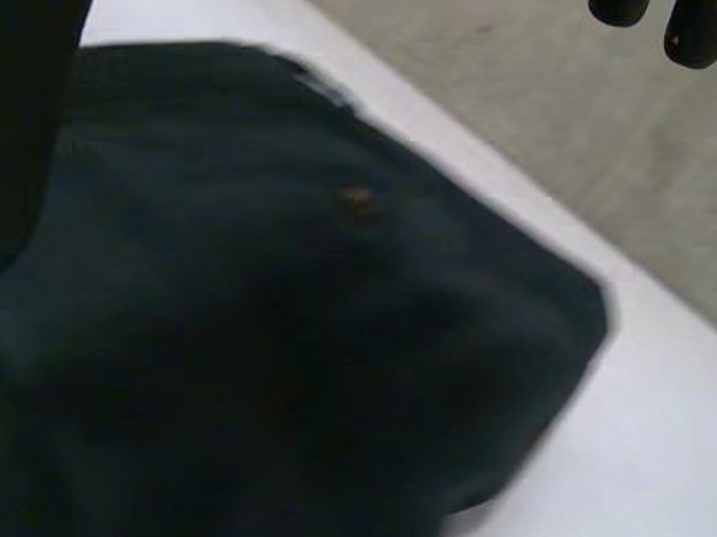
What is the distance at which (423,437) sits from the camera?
0.20 meters

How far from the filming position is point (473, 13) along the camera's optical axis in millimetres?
747

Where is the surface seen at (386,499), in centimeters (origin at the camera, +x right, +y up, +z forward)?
(0.8, -6.1, 18.9)

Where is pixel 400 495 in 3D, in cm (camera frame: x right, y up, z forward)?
(1.2, -6.1, 19.2)

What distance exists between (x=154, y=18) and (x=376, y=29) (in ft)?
1.22

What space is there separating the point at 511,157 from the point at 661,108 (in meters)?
0.16

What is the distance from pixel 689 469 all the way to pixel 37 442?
33.3 cm

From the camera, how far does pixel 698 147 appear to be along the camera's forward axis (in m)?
0.62

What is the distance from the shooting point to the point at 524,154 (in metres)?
0.73

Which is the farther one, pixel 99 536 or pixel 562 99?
pixel 562 99

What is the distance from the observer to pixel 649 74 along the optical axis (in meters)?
0.64

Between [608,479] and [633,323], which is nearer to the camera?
[608,479]

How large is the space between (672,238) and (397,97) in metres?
0.30

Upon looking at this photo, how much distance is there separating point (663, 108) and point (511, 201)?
18.0 cm

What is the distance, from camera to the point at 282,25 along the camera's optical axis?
2.312 ft

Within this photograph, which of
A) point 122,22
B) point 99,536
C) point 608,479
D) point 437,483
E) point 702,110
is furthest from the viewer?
point 702,110

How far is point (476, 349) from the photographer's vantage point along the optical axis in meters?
0.23

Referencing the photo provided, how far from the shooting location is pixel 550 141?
2.320 ft

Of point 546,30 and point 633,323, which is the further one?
point 546,30

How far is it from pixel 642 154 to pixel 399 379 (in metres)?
0.53

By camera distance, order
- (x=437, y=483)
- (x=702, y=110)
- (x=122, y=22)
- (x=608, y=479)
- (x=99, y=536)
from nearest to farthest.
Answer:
(x=99, y=536), (x=437, y=483), (x=608, y=479), (x=122, y=22), (x=702, y=110)

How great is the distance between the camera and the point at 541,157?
2.344 feet

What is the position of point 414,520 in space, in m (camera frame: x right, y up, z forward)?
(0.016, -0.068, 0.193)
